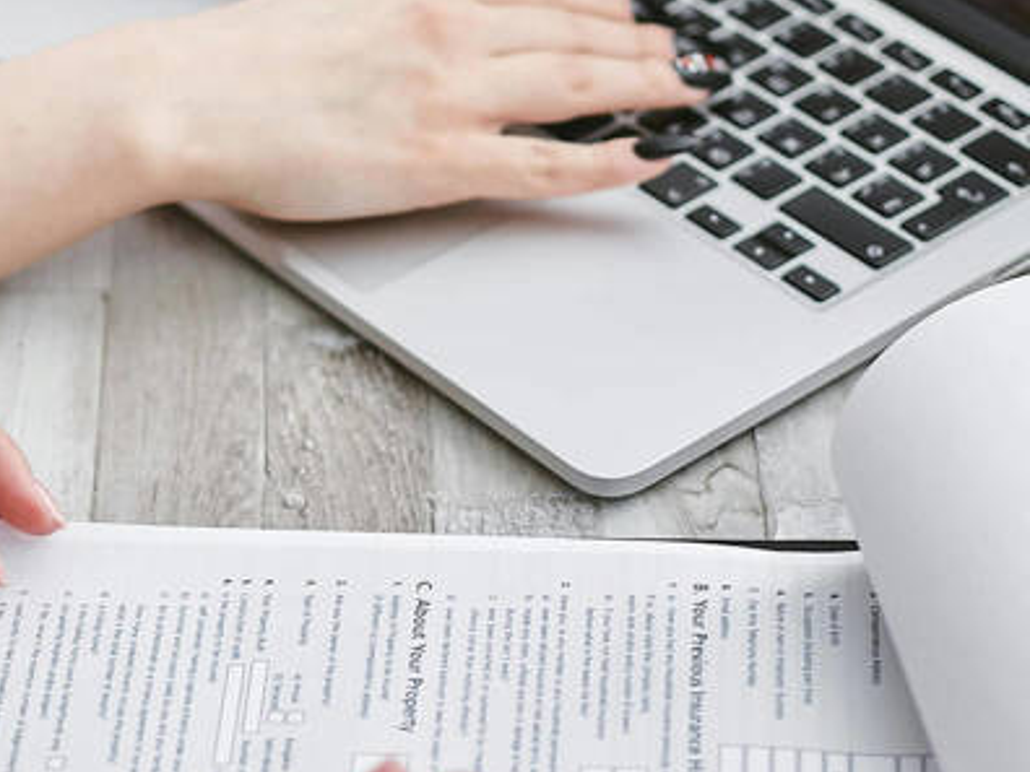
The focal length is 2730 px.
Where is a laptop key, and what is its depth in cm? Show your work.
Pixel: (846, 227)
Edges: (789, 201), (903, 256)
Size in pixels = sqrt((903 - 789)^2 + (256 - 201)^2) = 127 px
Actual size: about 4.0 cm
Distance from the camera = focal length * actual size / size in pixels = 2730 * 4.0 / 127 = 86.0 cm
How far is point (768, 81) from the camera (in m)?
0.916
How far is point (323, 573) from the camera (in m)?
0.783
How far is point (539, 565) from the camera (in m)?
0.780
